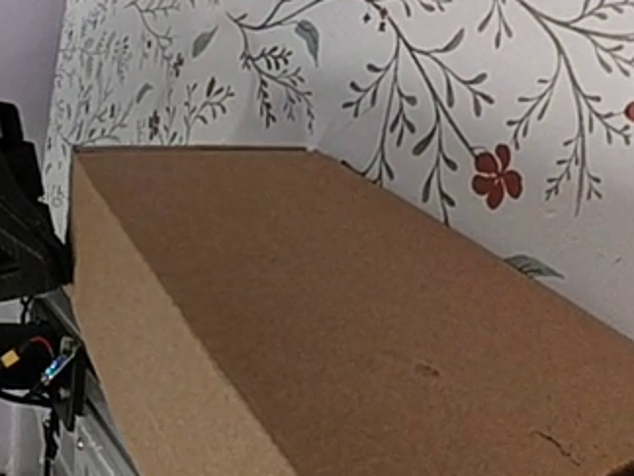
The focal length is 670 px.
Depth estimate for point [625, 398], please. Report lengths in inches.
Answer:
4.6 in
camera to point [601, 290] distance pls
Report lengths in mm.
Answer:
154 mm
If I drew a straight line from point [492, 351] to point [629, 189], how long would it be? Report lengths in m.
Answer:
0.057 m
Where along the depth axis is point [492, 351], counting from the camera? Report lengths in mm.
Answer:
126 mm
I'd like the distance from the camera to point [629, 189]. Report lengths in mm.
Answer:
148 mm
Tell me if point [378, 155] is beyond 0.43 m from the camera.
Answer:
no
